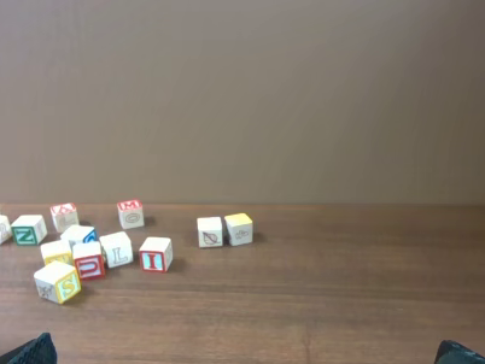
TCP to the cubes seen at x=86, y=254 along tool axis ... 0.304 meters
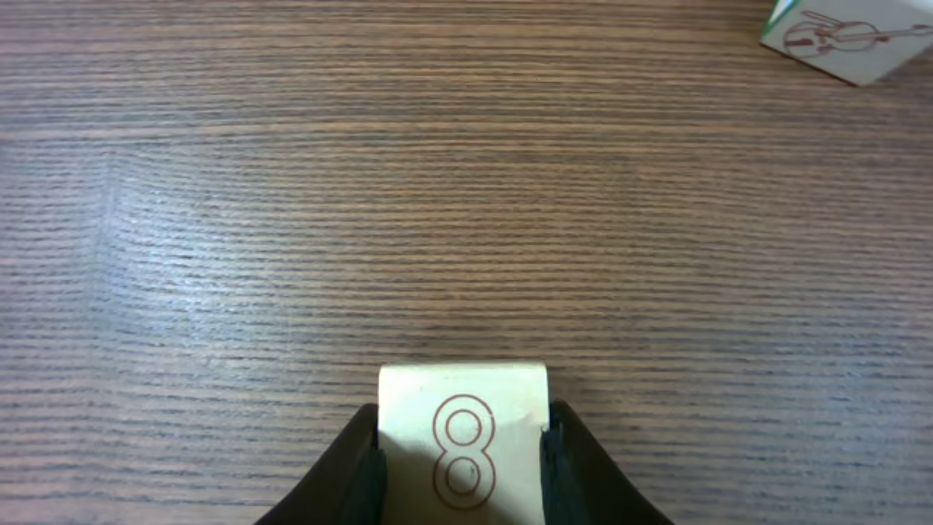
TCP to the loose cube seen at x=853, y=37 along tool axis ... 0.058 meters
